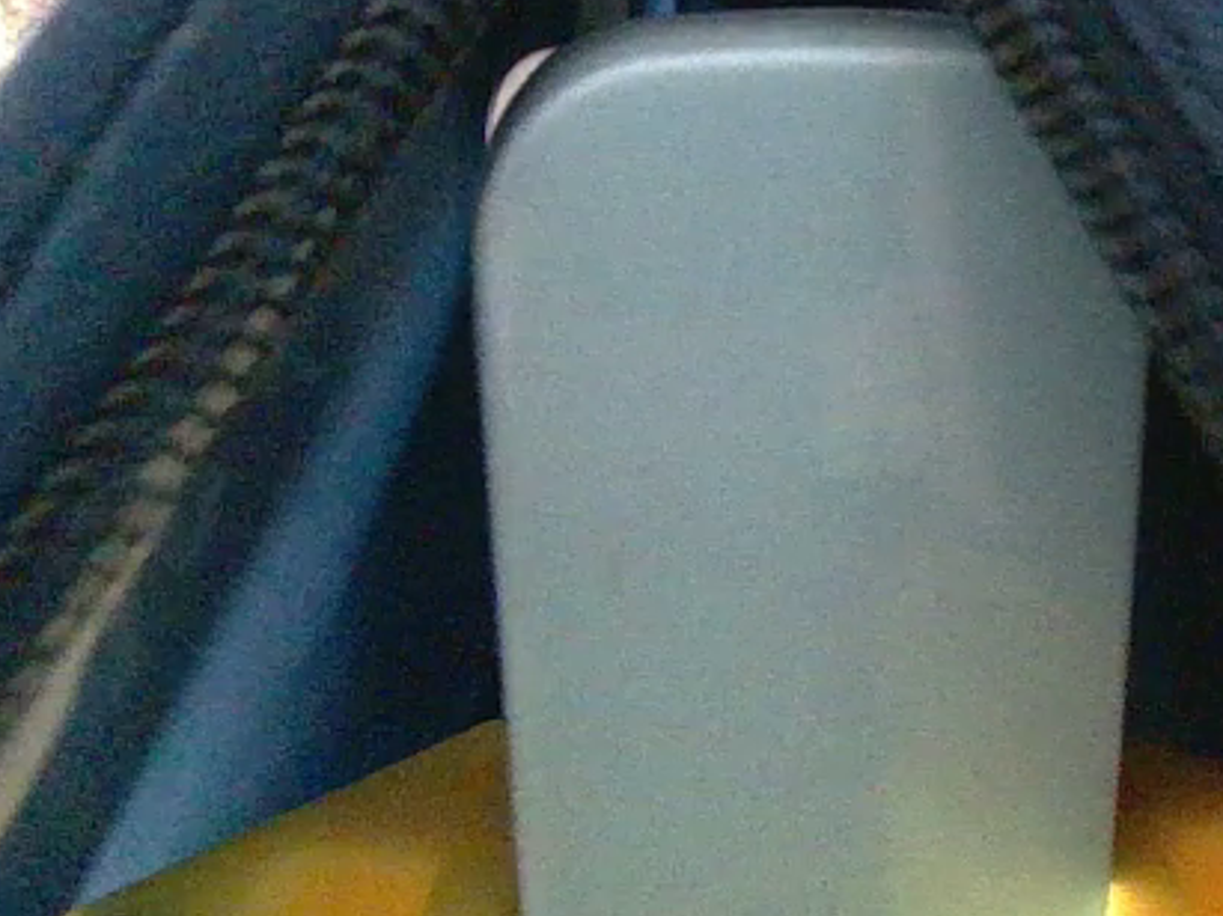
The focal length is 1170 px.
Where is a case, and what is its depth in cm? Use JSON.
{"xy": [810, 513], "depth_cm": 6.3}
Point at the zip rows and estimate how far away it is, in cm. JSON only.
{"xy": [275, 275], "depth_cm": 5.5}
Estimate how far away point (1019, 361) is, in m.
0.06
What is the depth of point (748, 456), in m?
0.06
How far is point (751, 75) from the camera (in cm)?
5.8
